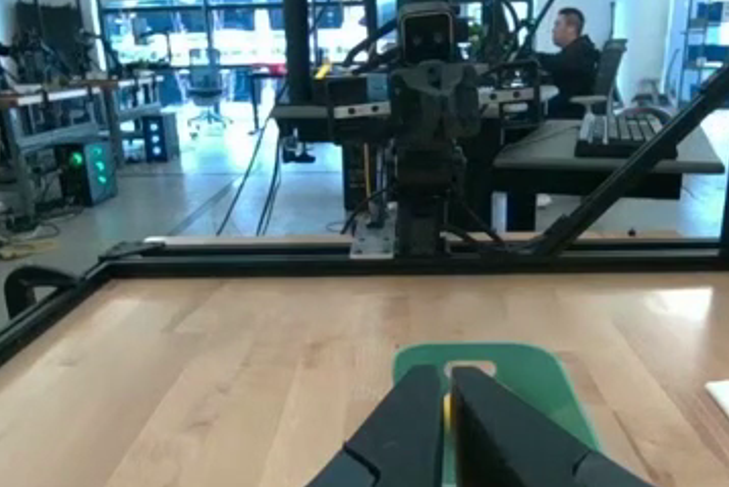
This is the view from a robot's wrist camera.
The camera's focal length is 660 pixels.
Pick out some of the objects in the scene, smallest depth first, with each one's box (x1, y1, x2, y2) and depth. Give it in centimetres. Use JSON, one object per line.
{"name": "black desk", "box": [491, 120, 725, 230], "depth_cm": 105.4}
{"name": "black keyboard", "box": [574, 114, 676, 159], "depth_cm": 107.0}
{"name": "black computer tower", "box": [57, 143, 118, 206], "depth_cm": 413.8}
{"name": "black computer monitor", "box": [14, 2, 90, 65], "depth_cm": 421.7}
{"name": "black office chair", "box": [187, 49, 232, 139], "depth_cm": 458.2}

